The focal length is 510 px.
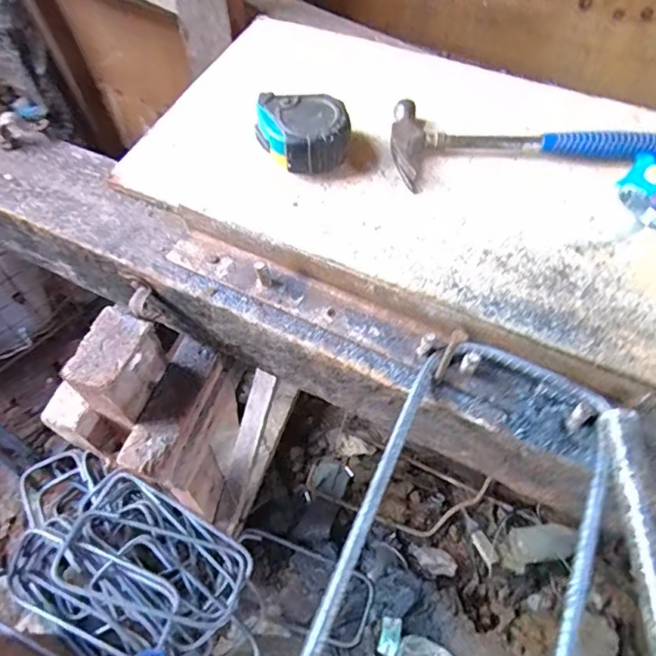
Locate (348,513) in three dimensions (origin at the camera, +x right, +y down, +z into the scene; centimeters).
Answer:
(4.7, 42.0, 115.4)

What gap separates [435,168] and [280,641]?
937 millimetres

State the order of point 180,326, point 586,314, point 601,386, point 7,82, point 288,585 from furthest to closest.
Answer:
point 7,82, point 288,585, point 180,326, point 586,314, point 601,386

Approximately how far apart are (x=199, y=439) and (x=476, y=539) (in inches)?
32.79

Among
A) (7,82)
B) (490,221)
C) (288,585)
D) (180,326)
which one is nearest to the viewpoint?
(490,221)

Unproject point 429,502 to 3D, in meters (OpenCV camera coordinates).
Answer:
(0.236, 0.407, 1.186)

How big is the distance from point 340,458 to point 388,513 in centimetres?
16.7

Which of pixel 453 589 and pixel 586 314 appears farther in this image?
pixel 453 589

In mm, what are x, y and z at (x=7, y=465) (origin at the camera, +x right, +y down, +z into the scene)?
(-734, 316, 1166)

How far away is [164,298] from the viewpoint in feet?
1.520

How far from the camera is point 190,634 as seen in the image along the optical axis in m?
0.927

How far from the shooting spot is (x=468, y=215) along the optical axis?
0.445 meters

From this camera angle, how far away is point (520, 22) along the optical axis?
0.665 metres

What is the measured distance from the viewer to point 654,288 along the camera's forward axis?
1.335 feet

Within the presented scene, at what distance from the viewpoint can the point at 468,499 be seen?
118.2 cm

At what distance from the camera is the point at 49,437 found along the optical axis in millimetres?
1187

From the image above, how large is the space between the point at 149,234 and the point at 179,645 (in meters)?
0.758

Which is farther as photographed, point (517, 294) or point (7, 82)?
point (7, 82)

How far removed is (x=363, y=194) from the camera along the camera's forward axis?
0.462 m

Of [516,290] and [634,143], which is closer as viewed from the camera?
[516,290]

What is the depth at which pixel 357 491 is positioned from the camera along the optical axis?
1.192 meters

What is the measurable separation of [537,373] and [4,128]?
558mm

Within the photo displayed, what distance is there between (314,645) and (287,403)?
2.972ft
